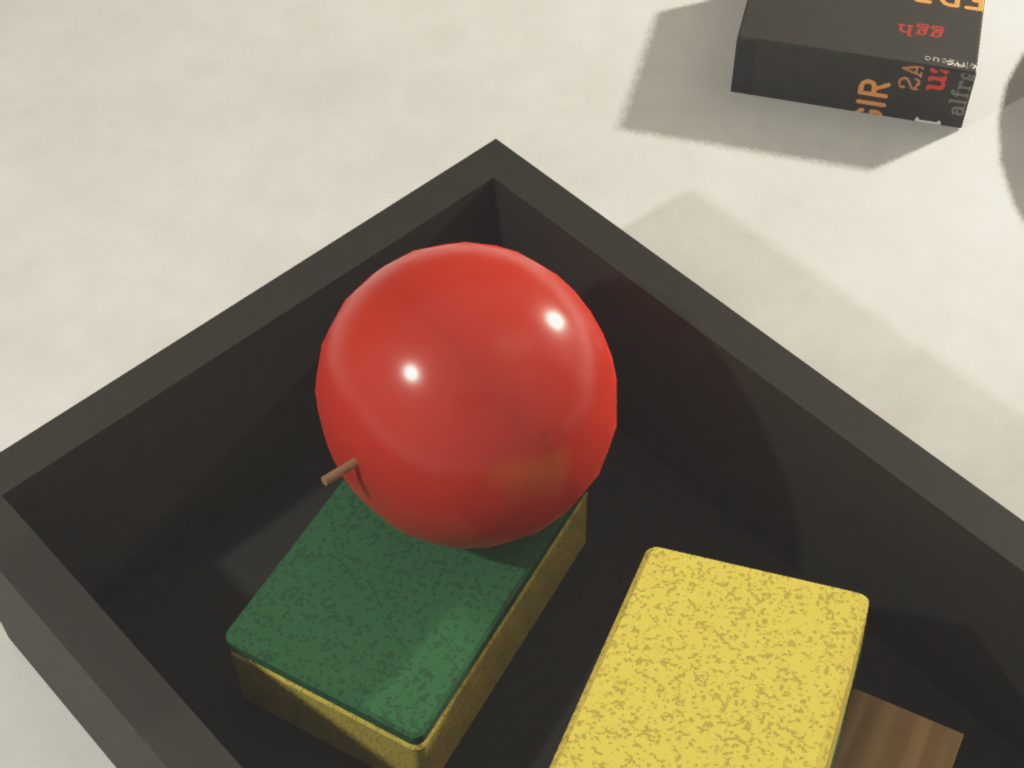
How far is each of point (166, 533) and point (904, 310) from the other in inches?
10.34

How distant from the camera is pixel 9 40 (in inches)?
25.55

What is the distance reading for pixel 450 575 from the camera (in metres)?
0.437

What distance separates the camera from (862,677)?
1.491ft

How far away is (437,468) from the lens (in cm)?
38.8

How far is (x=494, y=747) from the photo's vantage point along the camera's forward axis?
0.442 metres

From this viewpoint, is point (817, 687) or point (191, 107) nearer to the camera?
point (817, 687)

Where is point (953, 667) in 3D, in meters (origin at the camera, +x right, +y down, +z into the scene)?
(0.124, 0.080, 0.441)

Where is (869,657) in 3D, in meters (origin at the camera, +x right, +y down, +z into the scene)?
(0.105, 0.080, 0.459)

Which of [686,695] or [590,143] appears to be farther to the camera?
[590,143]

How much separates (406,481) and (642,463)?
13.0 centimetres

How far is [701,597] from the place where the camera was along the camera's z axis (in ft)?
1.297

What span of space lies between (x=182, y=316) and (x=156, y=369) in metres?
0.116

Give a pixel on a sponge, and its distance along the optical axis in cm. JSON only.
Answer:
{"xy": [393, 630], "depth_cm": 42.6}

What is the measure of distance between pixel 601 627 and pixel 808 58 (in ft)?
0.831

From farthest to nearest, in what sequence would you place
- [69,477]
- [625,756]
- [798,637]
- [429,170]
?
[429,170]
[69,477]
[798,637]
[625,756]

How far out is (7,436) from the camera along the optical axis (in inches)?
20.40

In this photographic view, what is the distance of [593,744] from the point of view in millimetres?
357
